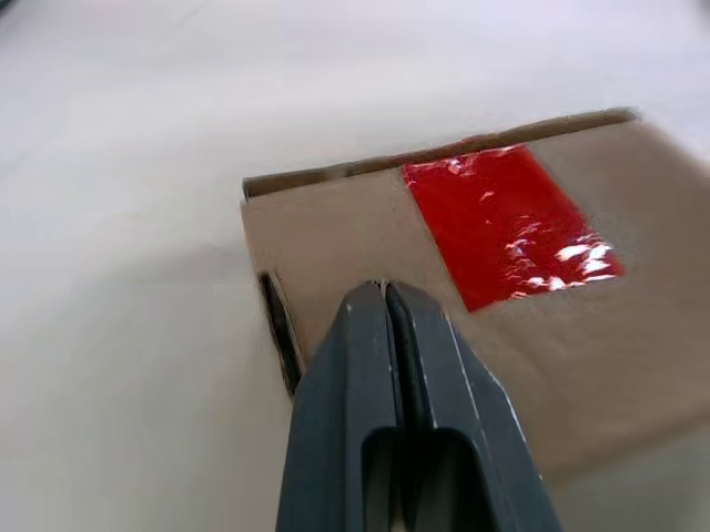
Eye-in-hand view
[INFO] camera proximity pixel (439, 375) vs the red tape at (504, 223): Pixel (439, 375)
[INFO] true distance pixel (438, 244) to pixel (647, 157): 8.1 centimetres
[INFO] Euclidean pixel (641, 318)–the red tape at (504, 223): 4.1 centimetres
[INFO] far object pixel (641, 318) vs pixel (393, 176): Pixel (393, 176)
